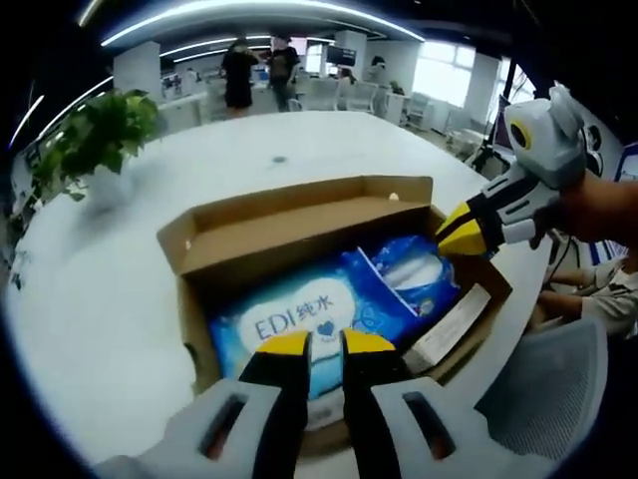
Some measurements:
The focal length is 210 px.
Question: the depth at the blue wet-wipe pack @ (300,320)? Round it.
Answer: 17 centimeters.

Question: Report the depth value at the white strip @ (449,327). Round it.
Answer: 15 centimeters.

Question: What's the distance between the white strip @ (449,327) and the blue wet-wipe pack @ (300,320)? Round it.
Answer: 14 centimeters.

